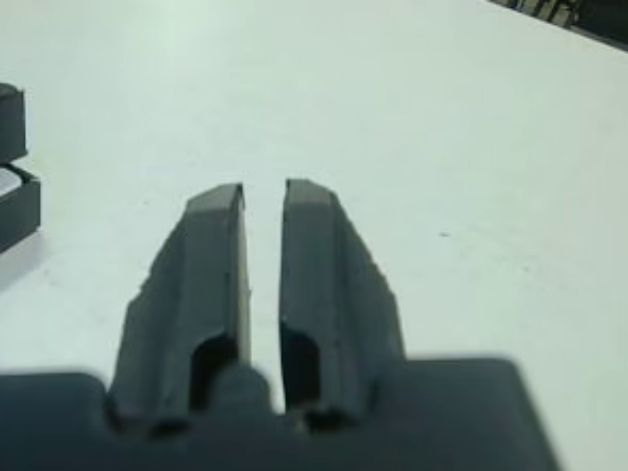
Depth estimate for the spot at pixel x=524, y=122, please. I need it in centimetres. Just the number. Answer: 40.7
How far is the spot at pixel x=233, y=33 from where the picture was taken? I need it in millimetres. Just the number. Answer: 402
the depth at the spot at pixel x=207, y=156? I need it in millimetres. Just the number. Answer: 284
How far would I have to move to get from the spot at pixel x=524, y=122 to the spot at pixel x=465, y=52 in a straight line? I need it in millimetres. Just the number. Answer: 103
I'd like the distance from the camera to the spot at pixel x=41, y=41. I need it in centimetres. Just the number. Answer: 32.8
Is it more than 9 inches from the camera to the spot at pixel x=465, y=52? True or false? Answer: True
